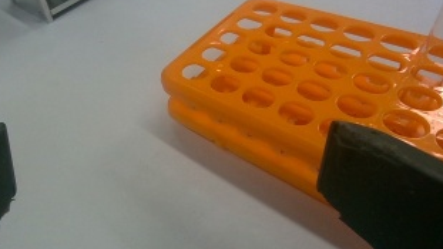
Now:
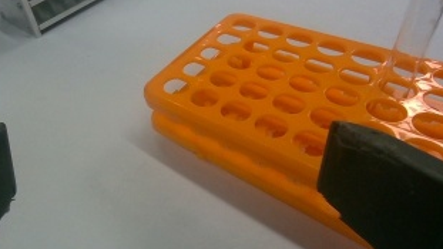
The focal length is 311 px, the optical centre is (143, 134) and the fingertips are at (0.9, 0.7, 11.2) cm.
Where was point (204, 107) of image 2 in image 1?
[224, 93]
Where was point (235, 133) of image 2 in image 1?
[258, 120]
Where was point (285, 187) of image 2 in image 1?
[308, 176]
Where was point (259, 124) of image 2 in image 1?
[283, 111]
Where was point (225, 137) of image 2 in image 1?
[246, 124]
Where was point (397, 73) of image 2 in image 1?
[431, 60]
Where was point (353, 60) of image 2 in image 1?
[383, 46]
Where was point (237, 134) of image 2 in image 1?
[259, 121]
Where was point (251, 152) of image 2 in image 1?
[274, 141]
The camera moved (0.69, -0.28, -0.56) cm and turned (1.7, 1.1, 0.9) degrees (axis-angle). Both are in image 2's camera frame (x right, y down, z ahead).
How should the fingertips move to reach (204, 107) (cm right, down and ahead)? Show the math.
In image 1: (224, 93)
Lens distortion: small
Without the rotation = (224, 93) rotated by (-1.7, -1.1, -0.9) degrees = (217, 101)
Shift in x = 217 - 204 = 13 px
Pixels from centre = 217 - 143 = 74 px
Depth = (focal length × move right - pixels from centre × move ahead) / shift = (311 × 0.69 - 74 × (-0.56)) / 13 = (214.59 - (-41.44)) / 13 = 256.03 / 13 = 19.7 cm
Right of the camera = (x - centre x) × depth / focal length = (204 - 143) × 19.7 / 311 = 3.9 cm
Down from the camera = (y - centre y) × depth / focal length = (107 - 134) × 19.7 / 311 = -1.7 cm
Offset = (right, down, depth) - fingertips = (3.9, -1.7, 19.7) - (0.9, 0.7, 11.2) = (3.0, -2.4, 8.5) cm
Between the fingers? no
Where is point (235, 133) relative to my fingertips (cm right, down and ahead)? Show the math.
In image 1: (258, 120)
Lens distortion: small
Without the rotation = (258, 120) rotated by (-1.7, -1.1, -0.9) degrees = (251, 128)
Shift in x = 251 - 235 = 16 px
Pixels from centre = 251 - 143 = 108 px
Depth = (focal length × move right - pixels from centre × move ahead) / shift = (311 × 0.69 - 108 × (-0.56)) / 16 = (214.59 - (-60.48)) / 16 = 275.07 / 16 = 17.2 cm
Right of the camera = (x - centre x) × depth / focal length = (235 - 143) × 17.2 / 311 = 5.1 cm
Down from the camera = (y - centre y) × depth / focal length = (133 - 134) × 17.2 / 311 = -0.1 cm
Offset = (right, down, depth) - fingertips = (5.1, -0.1, 17.2) - (0.9, 0.7, 11.2) = (4.2, -0.8, 6.0) cm
Between the fingers? no
